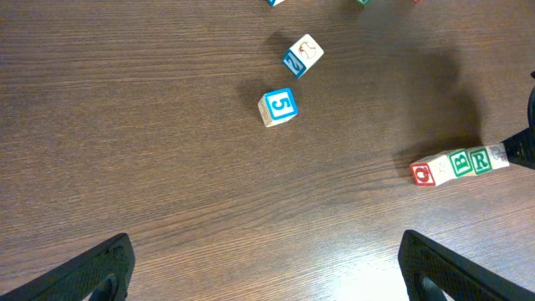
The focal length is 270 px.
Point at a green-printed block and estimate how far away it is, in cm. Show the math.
Location: (480, 158)
Edges: (477, 150), (484, 172)
Apparent size = sqrt((484 - 477)^2 + (172 - 150)^2) = 23 px
Physical size ≈ 2.9 cm
Distance = focal length * physical size / apparent size = 270 * 2.9 / 23 = 34.0 cm
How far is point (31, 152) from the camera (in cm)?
24.7
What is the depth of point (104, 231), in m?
0.254
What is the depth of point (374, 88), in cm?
35.2
